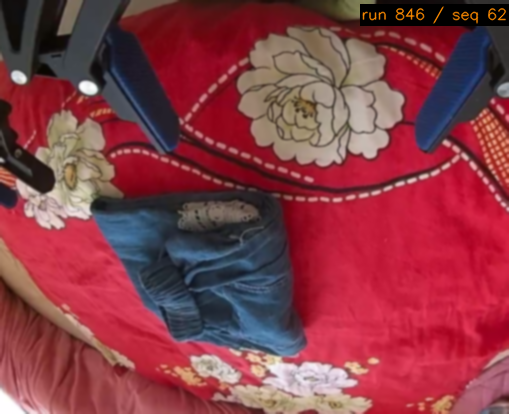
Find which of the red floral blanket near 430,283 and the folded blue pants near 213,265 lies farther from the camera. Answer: That's the red floral blanket.
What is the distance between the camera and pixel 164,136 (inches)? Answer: Pixel 164,136 sits about 4.1 inches away.
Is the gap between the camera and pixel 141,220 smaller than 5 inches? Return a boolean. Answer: False
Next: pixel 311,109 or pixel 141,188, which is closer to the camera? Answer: Pixel 311,109 is nearer.
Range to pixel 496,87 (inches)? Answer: I'd estimate 2.2 inches.
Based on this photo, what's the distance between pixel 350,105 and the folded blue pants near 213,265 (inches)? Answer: I'd say 5.4 inches.
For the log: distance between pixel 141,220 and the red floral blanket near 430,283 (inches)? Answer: About 10.4 inches apart.
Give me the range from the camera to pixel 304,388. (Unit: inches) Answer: Roughly 17.6 inches from the viewpoint.
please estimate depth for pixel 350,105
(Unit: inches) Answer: Somewhere near 6.1 inches.
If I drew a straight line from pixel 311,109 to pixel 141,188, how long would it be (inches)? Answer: It comes to 6.0 inches.
